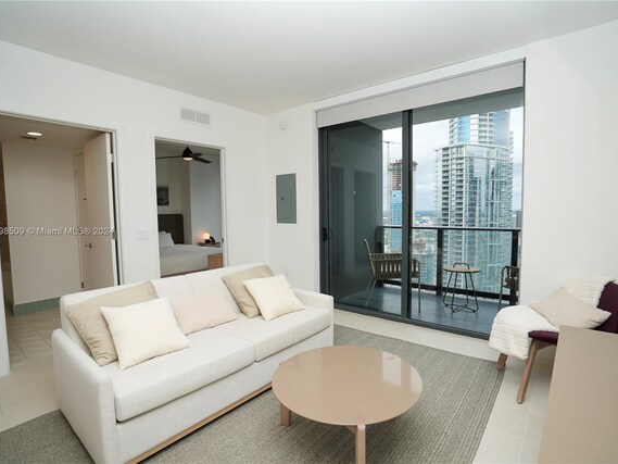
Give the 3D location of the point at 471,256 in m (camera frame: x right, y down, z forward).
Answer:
(1.95, 0.30, 3.81)

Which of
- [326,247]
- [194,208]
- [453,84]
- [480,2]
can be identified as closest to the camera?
[480,2]

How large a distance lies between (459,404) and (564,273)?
1465 millimetres

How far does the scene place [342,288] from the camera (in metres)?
4.59

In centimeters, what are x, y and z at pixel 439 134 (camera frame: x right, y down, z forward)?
(148, -110, 362)

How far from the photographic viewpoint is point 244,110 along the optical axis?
456 centimetres

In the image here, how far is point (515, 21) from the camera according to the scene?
7.87 feet

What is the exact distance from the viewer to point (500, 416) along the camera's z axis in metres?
2.03

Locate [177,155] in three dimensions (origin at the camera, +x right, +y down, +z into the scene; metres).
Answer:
(-2.83, -1.65, 7.21)

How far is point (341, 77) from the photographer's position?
138 inches

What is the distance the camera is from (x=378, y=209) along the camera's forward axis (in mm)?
4168

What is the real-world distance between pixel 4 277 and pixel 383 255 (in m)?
5.57

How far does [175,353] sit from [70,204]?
407 centimetres

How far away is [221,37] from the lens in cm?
265

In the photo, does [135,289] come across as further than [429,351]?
No

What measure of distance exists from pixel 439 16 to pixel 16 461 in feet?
12.4

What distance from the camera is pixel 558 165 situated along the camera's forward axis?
8.67 feet

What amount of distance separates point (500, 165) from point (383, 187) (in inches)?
50.5

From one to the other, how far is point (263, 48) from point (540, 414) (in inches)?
134

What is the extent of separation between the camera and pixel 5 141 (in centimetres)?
444

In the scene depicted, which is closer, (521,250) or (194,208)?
(521,250)

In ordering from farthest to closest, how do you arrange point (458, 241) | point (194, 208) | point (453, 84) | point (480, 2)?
1. point (194, 208)
2. point (458, 241)
3. point (453, 84)
4. point (480, 2)

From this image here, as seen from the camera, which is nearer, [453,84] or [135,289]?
[135,289]
